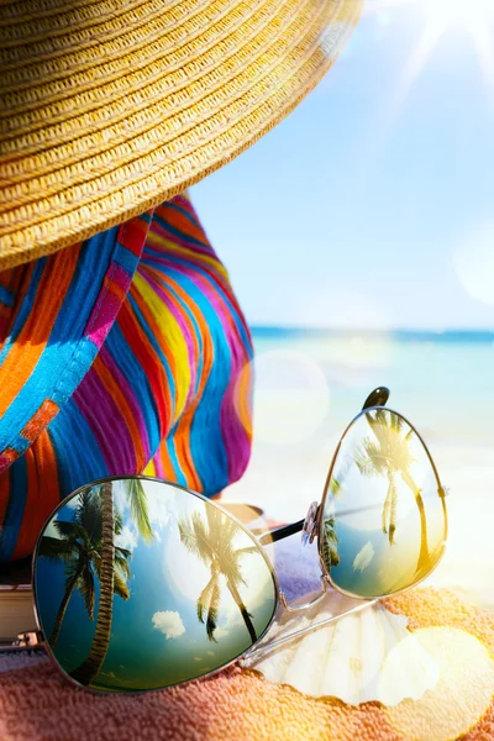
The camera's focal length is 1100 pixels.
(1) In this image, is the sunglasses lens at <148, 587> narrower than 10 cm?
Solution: Yes
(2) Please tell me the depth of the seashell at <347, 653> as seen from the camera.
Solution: About 28.8 cm.
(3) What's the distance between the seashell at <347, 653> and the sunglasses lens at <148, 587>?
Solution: Best guess: 5.7 cm.
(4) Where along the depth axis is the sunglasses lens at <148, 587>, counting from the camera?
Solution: 27.1 cm, roughly.
